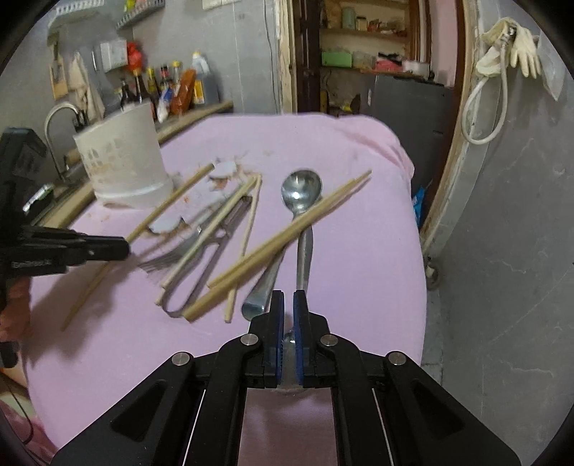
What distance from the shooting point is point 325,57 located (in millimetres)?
1354

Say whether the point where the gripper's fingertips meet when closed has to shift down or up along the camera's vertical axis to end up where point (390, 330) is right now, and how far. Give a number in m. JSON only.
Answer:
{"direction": "down", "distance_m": 0.024}

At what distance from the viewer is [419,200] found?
3.437 feet

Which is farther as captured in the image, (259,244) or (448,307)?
(448,307)

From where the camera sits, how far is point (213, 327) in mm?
137

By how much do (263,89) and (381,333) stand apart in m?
0.881

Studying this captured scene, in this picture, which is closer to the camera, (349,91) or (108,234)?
(108,234)

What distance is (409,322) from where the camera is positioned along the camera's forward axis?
128 mm

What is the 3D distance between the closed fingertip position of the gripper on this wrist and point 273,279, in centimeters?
3.4

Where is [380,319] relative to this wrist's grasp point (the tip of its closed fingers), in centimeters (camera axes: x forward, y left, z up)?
(0.2, -6.3, -1.7)

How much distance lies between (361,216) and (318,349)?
154 mm

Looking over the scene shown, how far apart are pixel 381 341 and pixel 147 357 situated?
0.160 metres

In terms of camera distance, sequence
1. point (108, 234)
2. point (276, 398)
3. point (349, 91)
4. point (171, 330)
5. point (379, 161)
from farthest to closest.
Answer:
point (349, 91) → point (379, 161) → point (108, 234) → point (171, 330) → point (276, 398)

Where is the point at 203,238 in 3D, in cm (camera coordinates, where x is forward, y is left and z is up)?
(19.9, 7.6, 0.1)

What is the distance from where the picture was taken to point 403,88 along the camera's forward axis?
797 mm

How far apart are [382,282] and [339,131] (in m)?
0.321

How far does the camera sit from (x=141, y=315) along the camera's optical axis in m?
0.141

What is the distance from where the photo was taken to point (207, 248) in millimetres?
190

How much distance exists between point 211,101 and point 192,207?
71.6 cm

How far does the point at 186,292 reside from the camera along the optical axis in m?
0.157

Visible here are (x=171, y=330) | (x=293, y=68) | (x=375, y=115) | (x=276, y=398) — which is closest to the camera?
(x=276, y=398)

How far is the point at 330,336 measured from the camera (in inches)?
3.20

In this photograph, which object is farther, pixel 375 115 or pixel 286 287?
pixel 375 115

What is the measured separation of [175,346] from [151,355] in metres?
0.022

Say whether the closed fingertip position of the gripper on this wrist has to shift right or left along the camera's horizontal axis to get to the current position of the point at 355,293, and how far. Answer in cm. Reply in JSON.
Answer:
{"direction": "right", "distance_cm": 4.9}

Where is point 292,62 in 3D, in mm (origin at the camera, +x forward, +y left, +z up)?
(625, -28, 659)

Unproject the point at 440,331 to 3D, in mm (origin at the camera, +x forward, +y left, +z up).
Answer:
(747, -700, -413)
